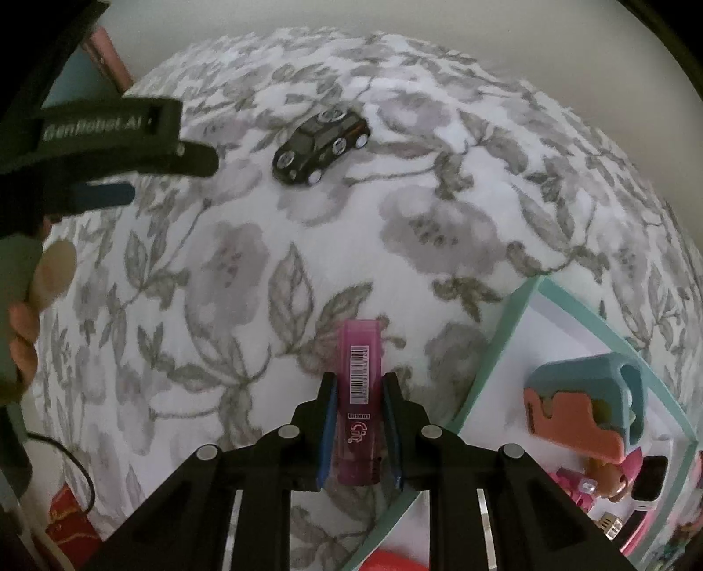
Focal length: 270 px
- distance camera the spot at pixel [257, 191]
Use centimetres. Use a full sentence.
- Seen from the camera, the spot at pixel [257, 191] lies at a depth of 16.0 cm.
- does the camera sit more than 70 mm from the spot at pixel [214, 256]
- Yes.
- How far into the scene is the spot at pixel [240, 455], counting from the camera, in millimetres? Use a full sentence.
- Seen from the camera, the spot at pixel [240, 455] lies at a depth of 70 mm.
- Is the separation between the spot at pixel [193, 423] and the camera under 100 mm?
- No.
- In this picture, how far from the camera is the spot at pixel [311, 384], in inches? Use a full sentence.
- The spot at pixel [311, 384] lies at roughly 5.1 in from the camera.
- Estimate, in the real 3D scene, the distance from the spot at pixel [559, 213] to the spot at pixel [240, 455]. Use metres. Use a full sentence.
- The distance separating the spot at pixel [559, 213] and the spot at pixel [240, 455] is roughly 0.224 m.
